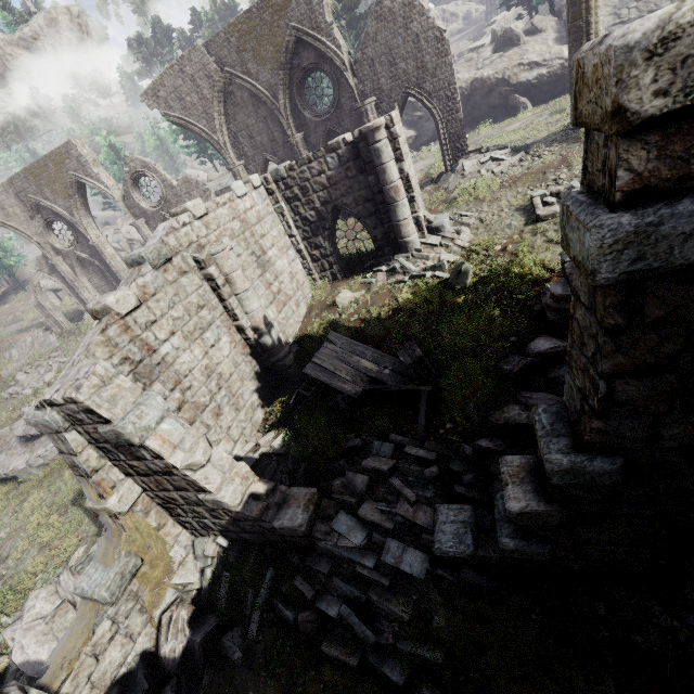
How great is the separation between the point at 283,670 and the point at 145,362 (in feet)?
20.6

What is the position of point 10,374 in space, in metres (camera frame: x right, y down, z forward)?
(-22.92, 1.88, 23.62)

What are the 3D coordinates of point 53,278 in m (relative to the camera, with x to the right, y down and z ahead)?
(-21.32, -5.00, 25.22)

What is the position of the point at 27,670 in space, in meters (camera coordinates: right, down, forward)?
(-6.40, 6.48, 6.95)

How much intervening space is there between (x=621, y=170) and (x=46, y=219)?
3106cm

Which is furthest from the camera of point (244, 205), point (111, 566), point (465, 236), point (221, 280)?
point (465, 236)

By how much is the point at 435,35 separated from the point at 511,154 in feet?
18.3

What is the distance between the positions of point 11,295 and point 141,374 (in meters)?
62.5

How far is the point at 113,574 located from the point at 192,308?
567cm

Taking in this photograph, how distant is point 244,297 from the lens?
32.5ft

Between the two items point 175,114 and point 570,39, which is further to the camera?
point 175,114

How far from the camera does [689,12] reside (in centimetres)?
155

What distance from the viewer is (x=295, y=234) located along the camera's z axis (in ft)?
44.0

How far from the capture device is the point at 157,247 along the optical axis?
8.05 m

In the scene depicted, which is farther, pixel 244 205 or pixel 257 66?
pixel 257 66

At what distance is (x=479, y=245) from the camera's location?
11297 mm

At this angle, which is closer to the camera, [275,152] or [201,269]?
[201,269]

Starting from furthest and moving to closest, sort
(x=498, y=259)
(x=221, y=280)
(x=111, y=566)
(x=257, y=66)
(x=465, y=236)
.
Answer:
(x=257, y=66) → (x=465, y=236) → (x=498, y=259) → (x=221, y=280) → (x=111, y=566)

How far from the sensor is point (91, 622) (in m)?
5.95

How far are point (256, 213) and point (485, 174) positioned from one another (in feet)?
31.8

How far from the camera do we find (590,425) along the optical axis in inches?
127

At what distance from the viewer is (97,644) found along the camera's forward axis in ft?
19.3

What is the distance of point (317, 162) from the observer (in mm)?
11844
